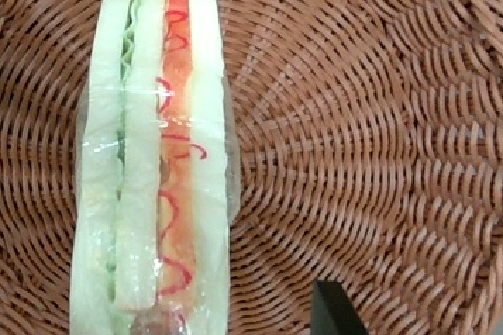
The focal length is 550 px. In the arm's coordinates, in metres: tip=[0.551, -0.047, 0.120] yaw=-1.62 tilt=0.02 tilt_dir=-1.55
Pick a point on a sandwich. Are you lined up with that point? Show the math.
Sandwich: pixel (151, 176)
Going straight down, the gripper lands at: (154, 289)
Error right in the picture ~ 0.000 m
Error up in the picture ~ 0.029 m
Picture right, in the arm's axes = (cos(yaw), sin(yaw)) = (cos(-1.62), sin(-1.62)) = (-0.049, -0.999)
Picture up, in the arm's axes = (-sin(yaw), cos(yaw)) = (0.999, -0.049)
Move = error right * picture right + error up * picture up = 0.000 * (-0.049, -0.999) + 0.029 * (0.999, -0.049) = (0.029, -0.001) m
Goal = tip + move = (0.551, -0.047) + (0.029, -0.001) = (0.580, -0.048) m
Length of the move = sqrt(0.029**2 + (-0.001)**2) = 0.029 m
Lined up (within 0.02 m)? 0.029 >= 0.02, so no
